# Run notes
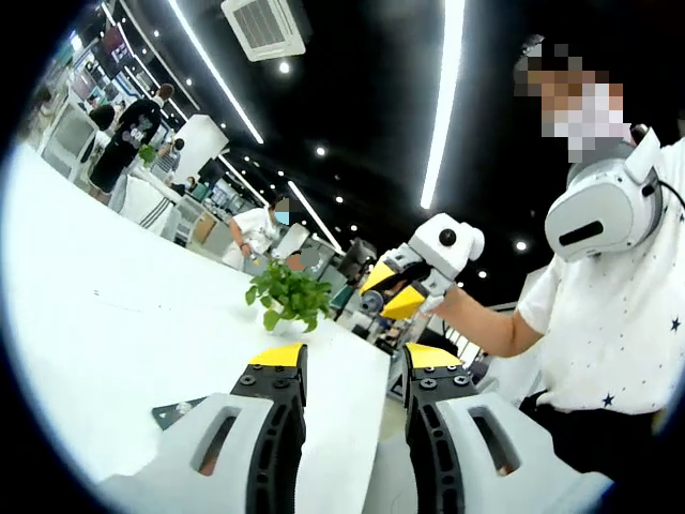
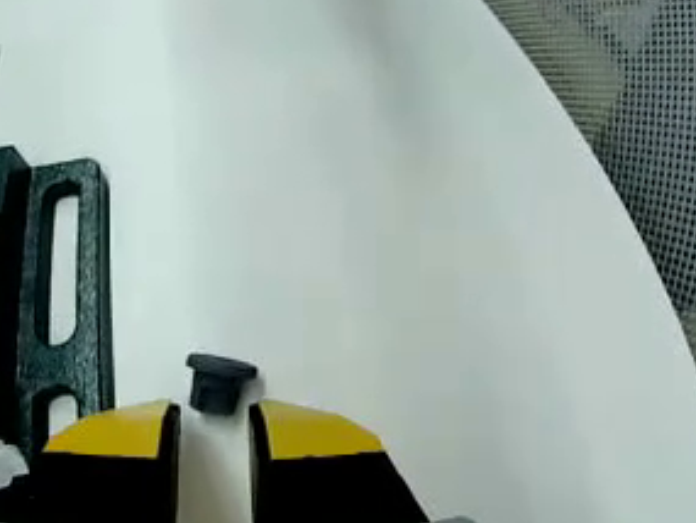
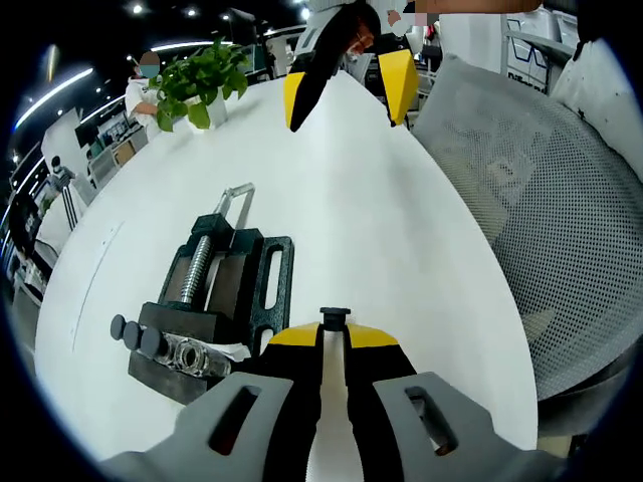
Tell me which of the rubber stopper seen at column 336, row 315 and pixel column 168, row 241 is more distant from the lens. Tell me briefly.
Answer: Pixel column 168, row 241 is further.
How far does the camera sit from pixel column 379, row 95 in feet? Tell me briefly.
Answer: I'd say 7.5 feet.
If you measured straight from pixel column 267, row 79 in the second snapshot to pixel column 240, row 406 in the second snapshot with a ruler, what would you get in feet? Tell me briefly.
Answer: I get 0.4 feet.
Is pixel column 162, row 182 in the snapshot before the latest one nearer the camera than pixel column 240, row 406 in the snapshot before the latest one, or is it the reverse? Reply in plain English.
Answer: Should be pixel column 240, row 406 in the snapshot before the latest one.
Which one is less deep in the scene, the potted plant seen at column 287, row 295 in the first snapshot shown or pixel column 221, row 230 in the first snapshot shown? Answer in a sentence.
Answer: The potted plant seen at column 287, row 295 in the first snapshot shown is closer to the camera.
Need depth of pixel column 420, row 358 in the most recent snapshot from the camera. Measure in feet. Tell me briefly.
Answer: Somewhere near 0.4 feet.
